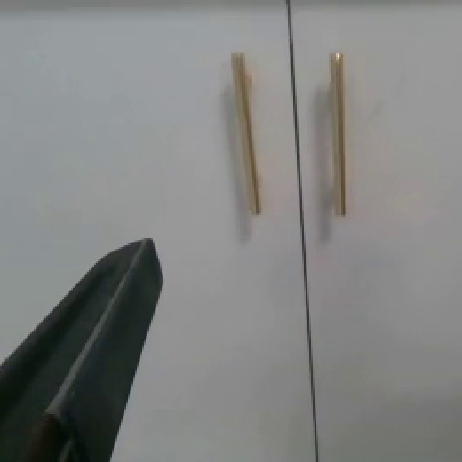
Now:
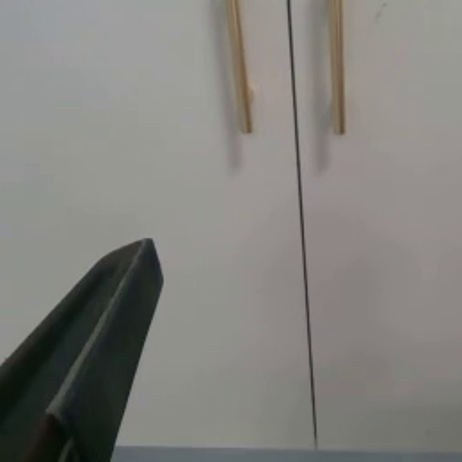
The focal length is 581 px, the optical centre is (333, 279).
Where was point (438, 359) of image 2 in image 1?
[433, 407]
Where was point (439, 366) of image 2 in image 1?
[435, 413]
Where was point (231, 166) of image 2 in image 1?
[241, 238]
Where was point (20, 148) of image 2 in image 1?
[45, 222]
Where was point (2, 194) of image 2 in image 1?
[27, 261]
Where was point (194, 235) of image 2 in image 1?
[205, 298]
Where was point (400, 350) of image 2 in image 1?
[398, 399]
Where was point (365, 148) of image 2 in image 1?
[364, 224]
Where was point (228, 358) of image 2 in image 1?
[236, 405]
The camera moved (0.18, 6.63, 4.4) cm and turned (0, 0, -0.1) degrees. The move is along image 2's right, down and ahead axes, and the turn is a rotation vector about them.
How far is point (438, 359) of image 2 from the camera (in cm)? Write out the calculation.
In image 1: (433, 407)
Lens distortion: small
With the camera's turn undone = (433, 407) rotated by (0, 0, 0.1) degrees = (433, 407)
Parallax in y = 407 - 359 = 48 px
Pixels from centre = 407 - 279 = 128 px
Depth = (focal length · move down - pixels from centre · move ahead) / parallax = (581 · 6.63 - 128 · 4.4) / 48 = (3852.03 - 563.2) / 48 = 3288.83 / 48 = 68.5 cm
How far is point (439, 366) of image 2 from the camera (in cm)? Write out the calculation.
In image 1: (435, 413)
Lens distortion: small
With the camera's turn undone = (435, 413) rotated by (0, 0, 0.1) degrees = (435, 413)
Parallax in y = 413 - 366 = 47 px
Pixels from centre = 413 - 279 = 134 px
Depth = (focal length · move down - pixels from centre · move ahead) / parallax = (581 · 6.63 - 134 · 4.4) / 47 = (3852.03 - 589.6) / 47 = 3262.43 / 47 = 69.4 cm
